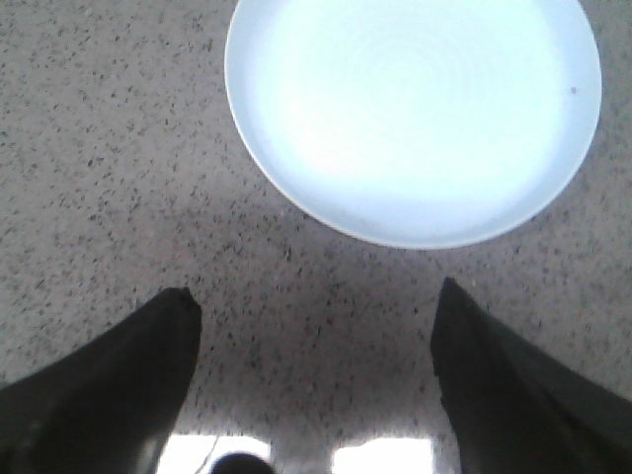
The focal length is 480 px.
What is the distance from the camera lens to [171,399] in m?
0.099

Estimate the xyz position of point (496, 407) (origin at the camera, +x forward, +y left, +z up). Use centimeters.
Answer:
(8.5, -3.1, -3.3)

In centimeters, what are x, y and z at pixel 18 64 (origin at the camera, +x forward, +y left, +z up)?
(26.9, 16.5, 8.3)

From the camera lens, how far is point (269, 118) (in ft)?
0.827

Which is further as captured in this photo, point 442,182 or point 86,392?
point 442,182

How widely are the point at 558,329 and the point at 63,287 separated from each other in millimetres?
234

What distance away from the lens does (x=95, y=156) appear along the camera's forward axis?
25.3 centimetres

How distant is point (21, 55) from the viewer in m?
0.271

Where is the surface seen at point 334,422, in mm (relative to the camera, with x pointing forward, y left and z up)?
(216, -8, -92)

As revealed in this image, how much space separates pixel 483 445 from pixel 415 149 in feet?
0.596

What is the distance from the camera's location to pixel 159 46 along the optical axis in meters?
0.272

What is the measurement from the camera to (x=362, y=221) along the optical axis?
236mm

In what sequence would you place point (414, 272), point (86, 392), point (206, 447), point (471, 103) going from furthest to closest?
point (471, 103) > point (414, 272) > point (206, 447) > point (86, 392)

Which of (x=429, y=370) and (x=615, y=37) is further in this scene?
(x=615, y=37)

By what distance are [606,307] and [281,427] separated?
16.1cm

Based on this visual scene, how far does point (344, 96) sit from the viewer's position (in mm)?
262

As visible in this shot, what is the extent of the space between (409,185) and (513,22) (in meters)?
0.115

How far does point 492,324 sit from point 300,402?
144 millimetres

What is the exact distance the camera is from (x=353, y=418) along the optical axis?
217 mm

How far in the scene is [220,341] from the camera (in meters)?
0.226

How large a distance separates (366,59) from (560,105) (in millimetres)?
105

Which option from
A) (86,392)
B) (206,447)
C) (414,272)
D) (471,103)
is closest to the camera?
(86,392)

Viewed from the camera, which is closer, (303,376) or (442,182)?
(303,376)
